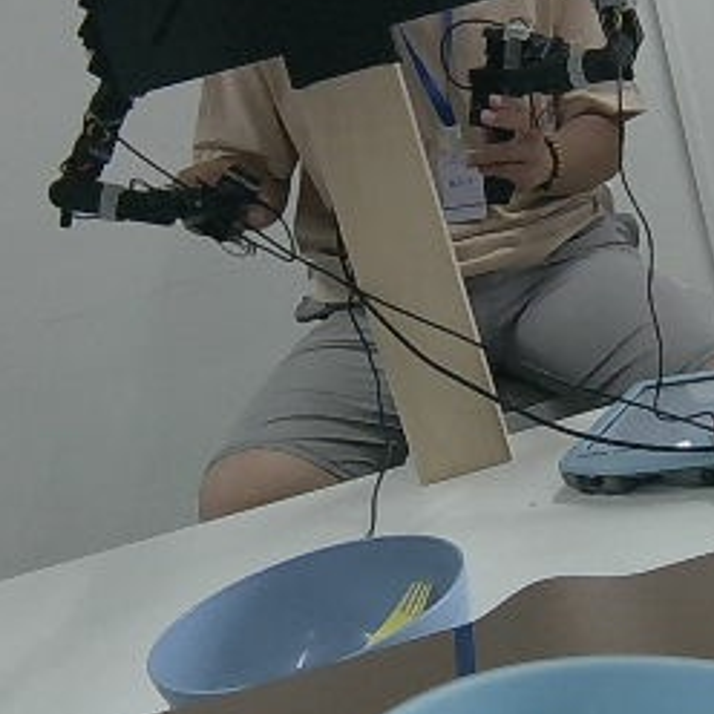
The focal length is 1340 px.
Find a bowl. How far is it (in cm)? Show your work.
Position in the image: (303, 614)
Edge pixels: (147, 658), (462, 566)
Apparent size = sqrt((462 - 147)^2 + (658 - 566)^2) = 328 px
Actual size ≈ 19.5 cm
Distance from the camera = focal length * actual size / apparent size = 1340 * 19.5 / 328 = 79.7 cm
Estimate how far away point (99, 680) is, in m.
1.04
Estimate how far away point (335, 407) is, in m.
1.51
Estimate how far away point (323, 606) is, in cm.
88.0
